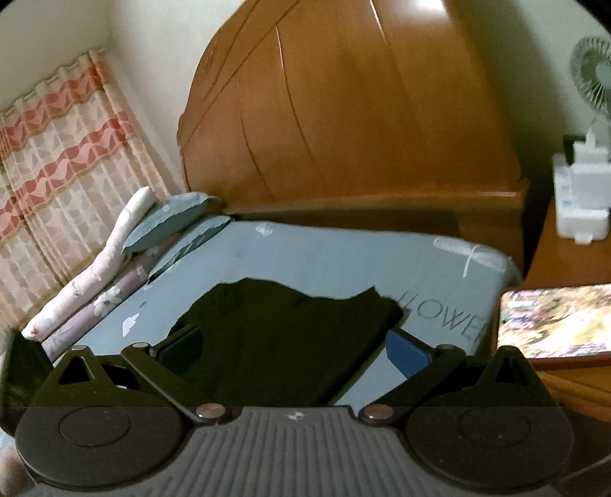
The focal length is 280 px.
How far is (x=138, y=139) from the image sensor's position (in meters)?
2.10

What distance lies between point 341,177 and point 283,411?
1.545 ft

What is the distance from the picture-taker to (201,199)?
1104 mm

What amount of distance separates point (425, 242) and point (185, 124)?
54.16 inches

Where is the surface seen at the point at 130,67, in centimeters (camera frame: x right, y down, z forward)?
(-150.8, -176.2, 177.9)

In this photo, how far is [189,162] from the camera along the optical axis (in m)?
1.43

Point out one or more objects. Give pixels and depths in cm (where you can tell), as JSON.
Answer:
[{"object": "lit phone", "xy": [554, 321]}, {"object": "tall wooden headboard", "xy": [344, 126], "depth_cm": 41.1}, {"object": "curtain", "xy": [57, 161]}, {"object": "small fan", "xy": [592, 73]}]

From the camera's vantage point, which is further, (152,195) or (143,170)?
(143,170)

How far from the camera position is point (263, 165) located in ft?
2.31

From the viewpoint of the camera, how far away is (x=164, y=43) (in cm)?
119.5

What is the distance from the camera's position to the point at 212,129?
0.93 m

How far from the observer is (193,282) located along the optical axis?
0.73m

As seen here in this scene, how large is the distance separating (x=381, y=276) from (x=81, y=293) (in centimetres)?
115.7

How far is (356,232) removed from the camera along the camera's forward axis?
50.8 centimetres

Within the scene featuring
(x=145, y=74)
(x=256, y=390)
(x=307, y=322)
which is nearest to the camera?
(x=256, y=390)

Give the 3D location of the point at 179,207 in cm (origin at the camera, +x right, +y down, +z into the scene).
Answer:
(-47.8, -22.4, 106.9)

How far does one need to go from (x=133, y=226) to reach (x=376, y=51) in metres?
1.05

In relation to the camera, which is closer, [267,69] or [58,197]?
[267,69]
